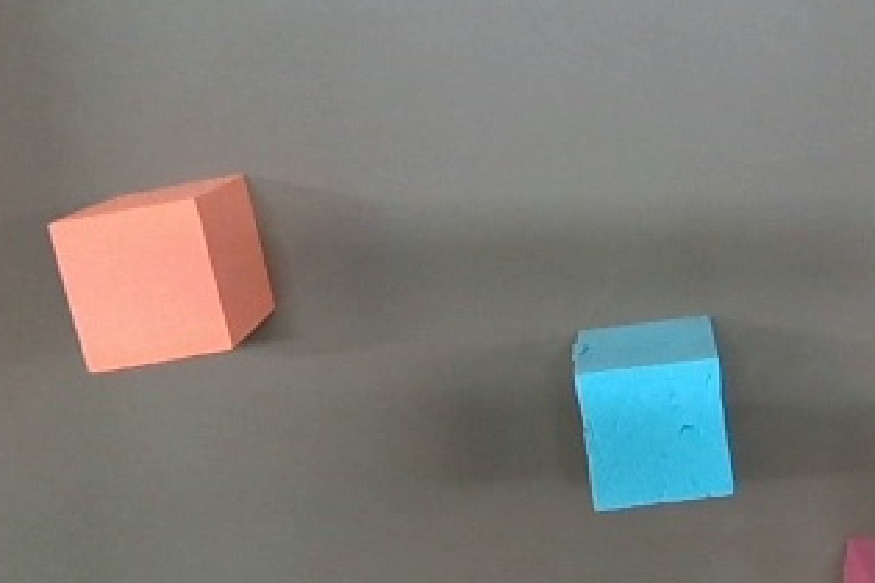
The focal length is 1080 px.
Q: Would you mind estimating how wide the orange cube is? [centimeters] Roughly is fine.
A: Maybe 8 cm.
